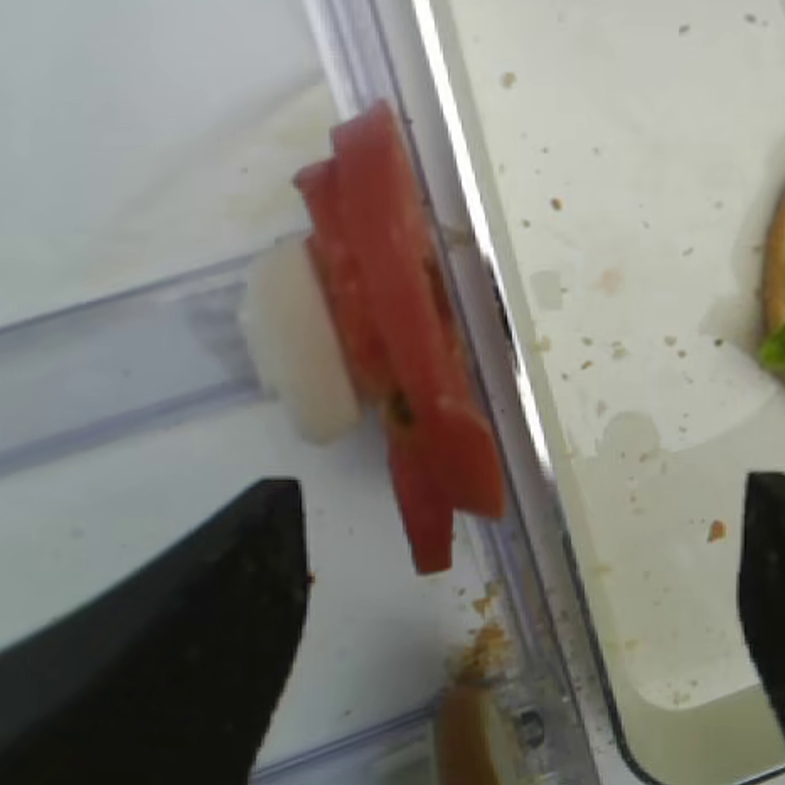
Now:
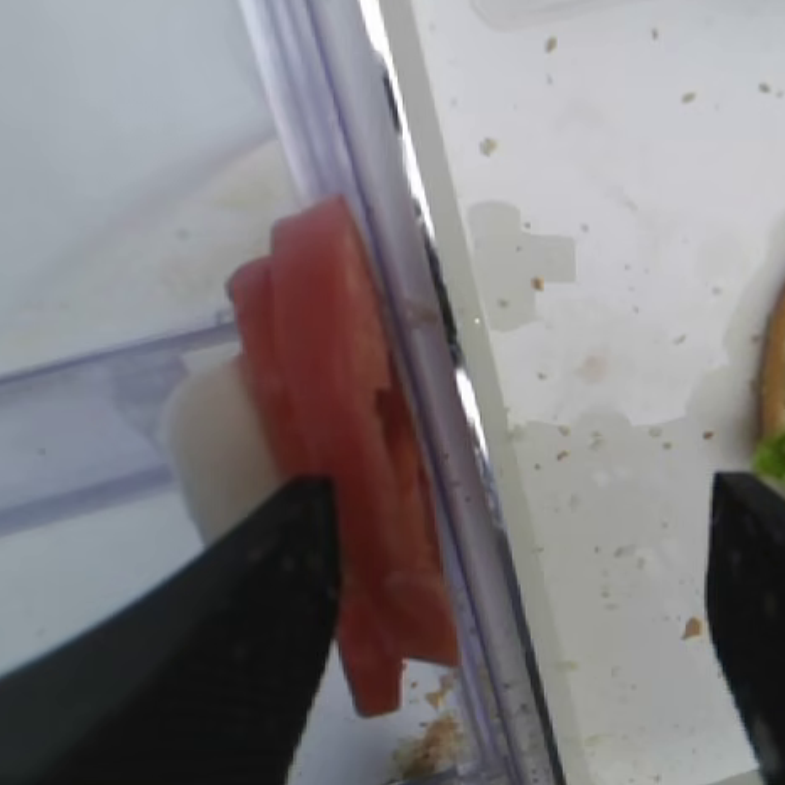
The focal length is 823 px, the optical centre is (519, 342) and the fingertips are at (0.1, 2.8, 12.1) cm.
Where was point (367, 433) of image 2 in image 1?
[419, 283]
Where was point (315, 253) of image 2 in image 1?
[371, 142]
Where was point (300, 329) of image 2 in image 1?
[362, 195]
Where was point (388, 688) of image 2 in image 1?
[441, 538]
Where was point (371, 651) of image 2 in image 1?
[430, 495]
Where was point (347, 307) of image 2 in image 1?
[400, 184]
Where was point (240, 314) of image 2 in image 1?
[307, 197]
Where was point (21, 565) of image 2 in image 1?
[105, 478]
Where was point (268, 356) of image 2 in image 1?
[333, 229]
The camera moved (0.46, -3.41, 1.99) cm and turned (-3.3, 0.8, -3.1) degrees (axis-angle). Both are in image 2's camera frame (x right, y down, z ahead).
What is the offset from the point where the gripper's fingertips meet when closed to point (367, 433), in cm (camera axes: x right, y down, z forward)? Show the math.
In image 1: (419, 283)
Lens distortion: small
Without the rotation = (419, 283) rotated by (3.3, -0.8, 3.1) degrees = (411, 229)
Disparity in y = 229 − 433 = -204 px
Pixels from centre = 229 − 342 = -113 px
Depth = (focal length × move down − pixels from centre × move ahead) / disparity = (823 × (-3.41) − (-113) × 1.99) / (-204) = (-2806.43 − (-224.87)) / (-204) = -2581.56 / (-204) = 12.7 cm
Right of the camera = (x − centre x) × depth / focal length = (367 − 519) × 12.7 / 823 = -2.3 cm
Down from the camera = (y − centre y) × depth / focal length = (433 − 342) × 12.7 / 823 = 1.4 cm
From the fingertips = (right, down, depth) − fingertips = (-2.3, 1.4, 12.7) − (0.1, 2.8, 12.1) = (-2.4, -1.4, 0.6) cm
Would the fingertips close on that exact spot? maybe
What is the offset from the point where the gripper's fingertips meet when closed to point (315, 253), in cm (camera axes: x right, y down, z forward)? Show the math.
In image 1: (371, 142)
Lens distortion: small
Without the rotation = (371, 142) rotated by (3.3, -0.8, 3.1) degrees = (369, 82)
Disparity in y = 82 − 253 = -171 px
Pixels from centre = 82 − 342 = -260 px
Depth = (focal length × move down − pixels from centre × move ahead) / disparity = (823 × (-3.41) − (-260) × 1.99) / (-171) = (-2806.43 − (-517.4)) / (-171) = -2289.03 / (-171) = 13.4 cm
Right of the camera = (x − centre x) × depth / focal length = (315 − 519) × 13.4 / 823 = -3.3 cm
Down from the camera = (y − centre y) × depth / focal length = (253 − 342) × 13.4 / 823 = -1.4 cm
From the fingertips = (right, down, depth) − fingertips = (-3.3, -1.4, 13.4) − (0.1, 2.8, 12.1) = (-3.4, -4.2, 1.3) cm
Would the fingertips close on that exact spot? no
